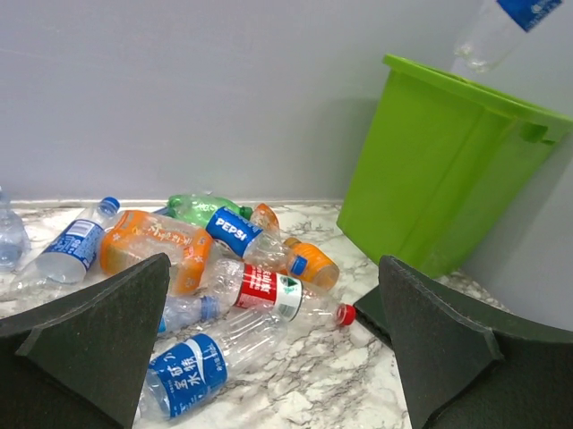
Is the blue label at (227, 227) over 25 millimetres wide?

yes

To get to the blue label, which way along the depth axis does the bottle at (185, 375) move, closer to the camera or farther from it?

farther

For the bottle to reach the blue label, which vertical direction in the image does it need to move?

up

